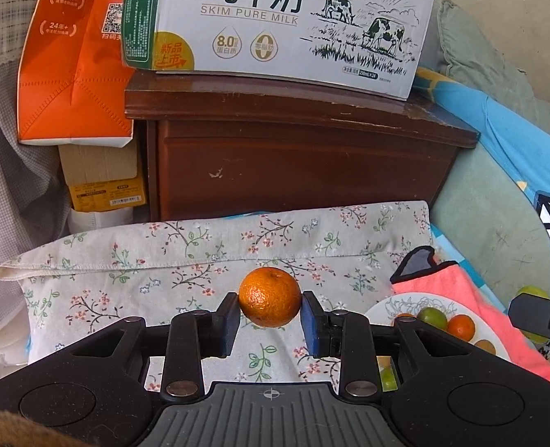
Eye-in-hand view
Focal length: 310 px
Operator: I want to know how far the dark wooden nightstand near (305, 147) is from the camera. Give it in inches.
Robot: 13.3
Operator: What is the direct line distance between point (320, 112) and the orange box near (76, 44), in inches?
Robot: 12.9
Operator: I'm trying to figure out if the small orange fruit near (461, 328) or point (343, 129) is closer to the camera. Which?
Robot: small orange fruit near (461, 328)
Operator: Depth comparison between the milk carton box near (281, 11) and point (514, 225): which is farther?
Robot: point (514, 225)
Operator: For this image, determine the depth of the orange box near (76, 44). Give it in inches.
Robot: 11.3
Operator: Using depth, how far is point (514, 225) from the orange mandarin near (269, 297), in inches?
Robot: 16.2
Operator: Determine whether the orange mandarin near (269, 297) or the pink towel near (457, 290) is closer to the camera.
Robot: orange mandarin
